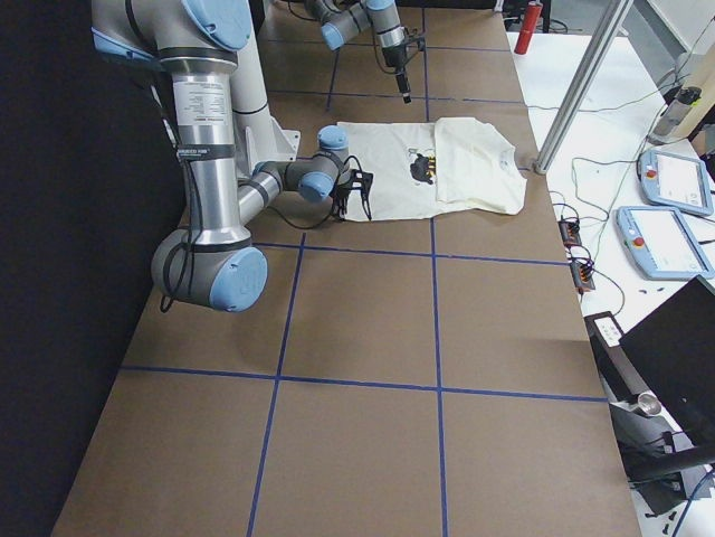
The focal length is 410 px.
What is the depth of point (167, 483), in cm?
88.8
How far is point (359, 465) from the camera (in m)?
0.91
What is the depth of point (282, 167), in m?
1.03
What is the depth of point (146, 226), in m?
1.20
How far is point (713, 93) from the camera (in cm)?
156.2
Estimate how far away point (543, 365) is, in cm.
103.9
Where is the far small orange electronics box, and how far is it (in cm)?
(569, 229), 138.2 cm
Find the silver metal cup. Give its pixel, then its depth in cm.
(648, 401), 106.9 cm
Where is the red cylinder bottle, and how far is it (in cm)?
(533, 16), 195.7 cm
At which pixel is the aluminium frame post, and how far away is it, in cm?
(611, 19), 102.3 cm
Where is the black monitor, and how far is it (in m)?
(673, 348), 0.869 m
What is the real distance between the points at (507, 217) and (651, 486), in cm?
78.2
